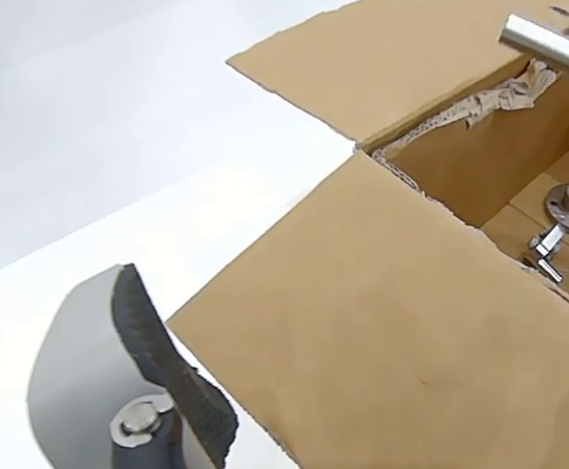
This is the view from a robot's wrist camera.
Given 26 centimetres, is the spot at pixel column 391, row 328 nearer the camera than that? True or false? True.
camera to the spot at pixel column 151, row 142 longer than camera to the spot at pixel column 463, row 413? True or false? True.
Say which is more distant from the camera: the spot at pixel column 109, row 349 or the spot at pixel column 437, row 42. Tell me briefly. Probably the spot at pixel column 437, row 42.
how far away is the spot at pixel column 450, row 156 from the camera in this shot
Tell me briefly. Close to 30.0 centimetres.
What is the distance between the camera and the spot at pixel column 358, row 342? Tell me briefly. Roughly 19.9 centimetres.
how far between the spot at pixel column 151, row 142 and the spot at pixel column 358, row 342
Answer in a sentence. It's about 146.1 centimetres.
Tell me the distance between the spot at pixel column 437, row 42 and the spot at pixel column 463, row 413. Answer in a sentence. My estimate is 23.5 centimetres.
